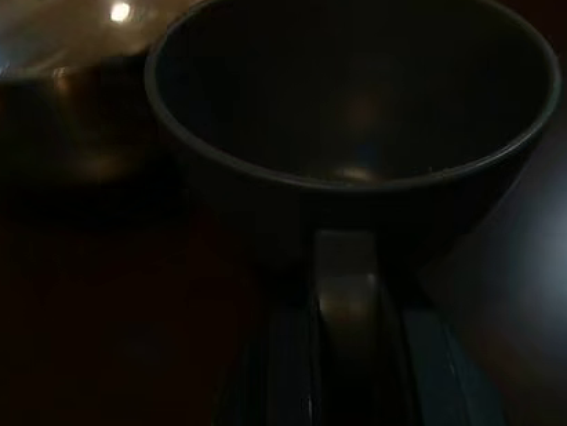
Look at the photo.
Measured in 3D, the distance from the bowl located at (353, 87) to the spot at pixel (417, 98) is 2.1 cm.
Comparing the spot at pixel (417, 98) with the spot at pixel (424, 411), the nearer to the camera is the spot at pixel (424, 411).
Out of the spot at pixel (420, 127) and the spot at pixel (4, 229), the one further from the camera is the spot at pixel (4, 229).
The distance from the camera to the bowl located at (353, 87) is 18.2 cm.
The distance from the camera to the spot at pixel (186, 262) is 20.0 cm.
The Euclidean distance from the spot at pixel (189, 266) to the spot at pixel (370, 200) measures 11.1 cm.
